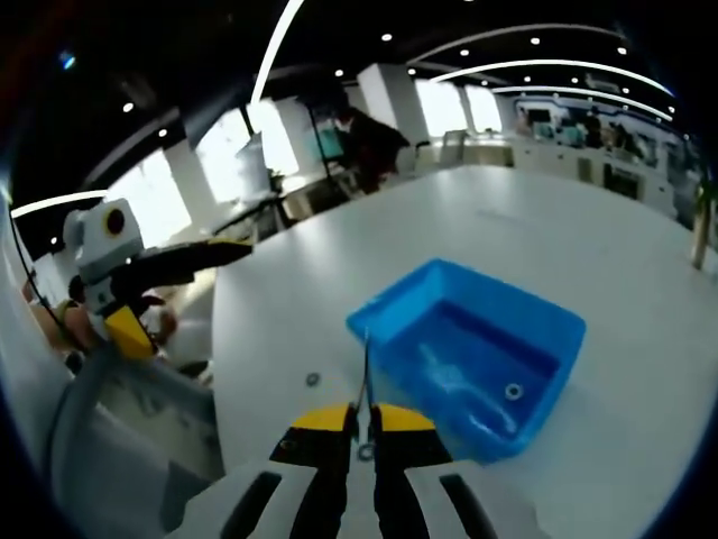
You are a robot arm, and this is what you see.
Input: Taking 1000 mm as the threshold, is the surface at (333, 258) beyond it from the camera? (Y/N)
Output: N
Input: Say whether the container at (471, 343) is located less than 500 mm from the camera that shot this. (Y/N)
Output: Y
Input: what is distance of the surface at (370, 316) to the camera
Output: It's 212 mm away.
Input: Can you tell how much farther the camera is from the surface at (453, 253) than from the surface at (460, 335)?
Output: Roughly 131 mm farther from the camera.
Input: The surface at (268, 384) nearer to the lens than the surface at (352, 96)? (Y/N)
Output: Y
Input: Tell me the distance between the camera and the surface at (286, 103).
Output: Somewhere near 3098 mm.
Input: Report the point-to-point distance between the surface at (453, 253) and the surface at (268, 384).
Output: My estimate is 313 mm.
